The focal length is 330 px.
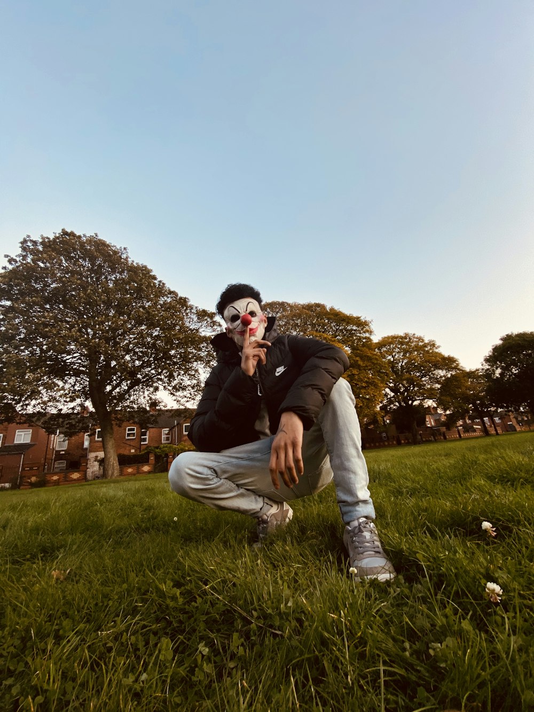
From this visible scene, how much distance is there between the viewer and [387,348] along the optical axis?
147ft

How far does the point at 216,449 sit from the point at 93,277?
75.8ft

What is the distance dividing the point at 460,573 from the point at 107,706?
1586mm

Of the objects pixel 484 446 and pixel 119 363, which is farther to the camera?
pixel 119 363

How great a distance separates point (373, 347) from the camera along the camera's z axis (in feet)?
111

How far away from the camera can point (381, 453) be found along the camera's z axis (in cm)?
1650

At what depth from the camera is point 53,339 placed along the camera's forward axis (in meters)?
18.8

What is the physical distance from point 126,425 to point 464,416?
4930 centimetres

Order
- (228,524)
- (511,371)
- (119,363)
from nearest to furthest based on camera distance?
(228,524), (119,363), (511,371)

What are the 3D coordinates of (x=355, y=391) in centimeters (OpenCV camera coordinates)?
(787, 312, 2894)

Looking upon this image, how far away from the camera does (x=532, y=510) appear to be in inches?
84.7

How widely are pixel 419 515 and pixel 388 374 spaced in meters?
32.0

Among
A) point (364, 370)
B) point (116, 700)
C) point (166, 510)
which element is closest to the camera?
point (116, 700)

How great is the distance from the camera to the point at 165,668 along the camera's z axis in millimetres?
1352

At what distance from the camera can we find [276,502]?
2.96 m

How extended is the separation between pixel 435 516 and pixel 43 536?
3646mm

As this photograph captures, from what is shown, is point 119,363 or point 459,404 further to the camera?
point 459,404

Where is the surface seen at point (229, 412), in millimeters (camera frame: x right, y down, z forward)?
(-316, 482, 2781)

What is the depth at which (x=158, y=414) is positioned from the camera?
2595 centimetres

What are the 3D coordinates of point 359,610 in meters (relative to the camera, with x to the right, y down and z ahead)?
(0.41, 1.14, 1.46)

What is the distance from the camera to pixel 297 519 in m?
2.86

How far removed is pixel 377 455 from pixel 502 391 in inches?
1515

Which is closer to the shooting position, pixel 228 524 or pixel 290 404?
pixel 290 404
